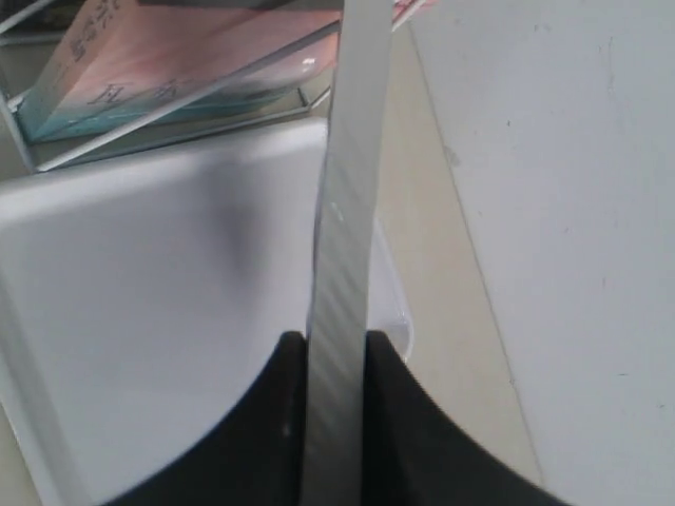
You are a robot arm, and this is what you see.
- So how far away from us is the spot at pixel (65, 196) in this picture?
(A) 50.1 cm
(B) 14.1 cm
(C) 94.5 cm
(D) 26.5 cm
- D
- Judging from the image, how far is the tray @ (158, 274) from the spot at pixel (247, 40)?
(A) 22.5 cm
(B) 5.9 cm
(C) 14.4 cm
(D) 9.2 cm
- C
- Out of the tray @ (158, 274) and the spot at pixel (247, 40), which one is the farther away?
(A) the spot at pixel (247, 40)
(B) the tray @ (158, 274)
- B
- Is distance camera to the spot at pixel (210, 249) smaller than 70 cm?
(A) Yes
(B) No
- A
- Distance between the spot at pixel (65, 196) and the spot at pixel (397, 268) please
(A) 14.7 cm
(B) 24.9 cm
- B
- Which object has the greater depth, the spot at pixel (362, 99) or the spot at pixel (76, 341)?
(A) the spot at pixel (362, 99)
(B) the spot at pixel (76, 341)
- B
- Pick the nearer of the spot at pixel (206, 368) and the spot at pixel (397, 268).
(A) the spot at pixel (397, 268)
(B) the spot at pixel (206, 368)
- B
